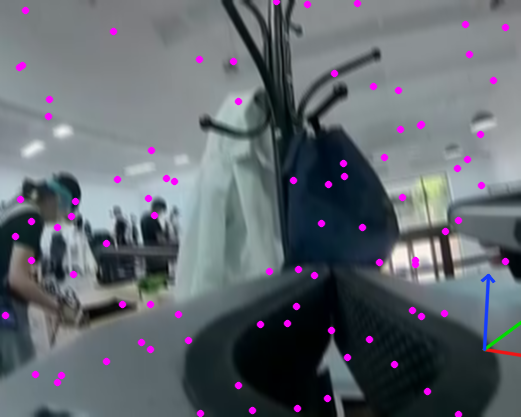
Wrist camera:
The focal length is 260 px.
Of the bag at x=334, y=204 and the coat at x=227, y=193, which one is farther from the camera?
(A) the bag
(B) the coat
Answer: B
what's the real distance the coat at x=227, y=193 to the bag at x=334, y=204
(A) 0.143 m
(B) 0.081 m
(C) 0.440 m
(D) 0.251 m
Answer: D
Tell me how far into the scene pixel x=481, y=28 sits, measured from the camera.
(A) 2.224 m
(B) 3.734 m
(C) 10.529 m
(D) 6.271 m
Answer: A
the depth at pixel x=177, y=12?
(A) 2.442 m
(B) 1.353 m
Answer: A
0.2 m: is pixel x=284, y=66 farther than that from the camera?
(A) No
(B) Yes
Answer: B
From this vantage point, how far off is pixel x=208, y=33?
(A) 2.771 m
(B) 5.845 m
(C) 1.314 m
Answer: A
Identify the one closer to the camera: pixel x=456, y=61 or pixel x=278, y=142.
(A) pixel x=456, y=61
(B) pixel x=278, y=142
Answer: B
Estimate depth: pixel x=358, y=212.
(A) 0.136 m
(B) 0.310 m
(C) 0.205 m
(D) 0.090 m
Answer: B
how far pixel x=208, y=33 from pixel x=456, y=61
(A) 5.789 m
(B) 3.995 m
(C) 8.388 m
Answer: B
